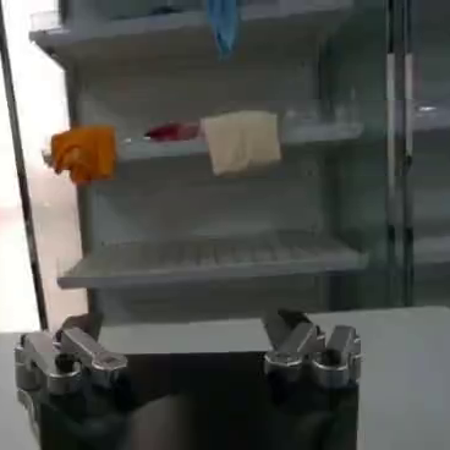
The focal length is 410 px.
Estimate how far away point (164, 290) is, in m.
1.553
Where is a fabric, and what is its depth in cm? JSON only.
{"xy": [241, 133], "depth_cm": 110.7}
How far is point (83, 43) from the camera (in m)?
1.176
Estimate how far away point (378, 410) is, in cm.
38.3
